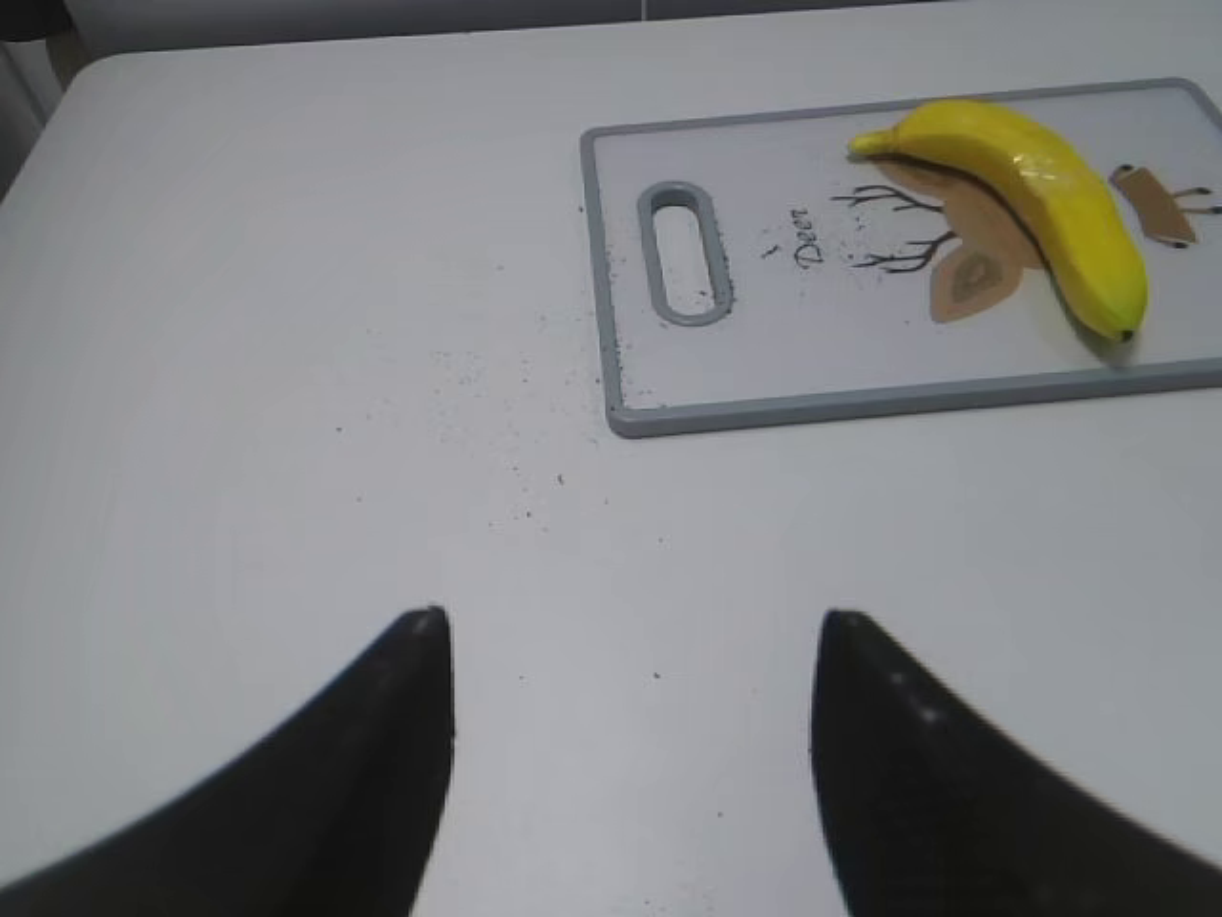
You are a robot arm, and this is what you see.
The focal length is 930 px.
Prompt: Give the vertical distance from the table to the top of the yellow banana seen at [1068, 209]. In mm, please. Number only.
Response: 36

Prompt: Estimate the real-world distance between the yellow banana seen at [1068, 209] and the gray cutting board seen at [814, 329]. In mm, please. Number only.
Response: 129

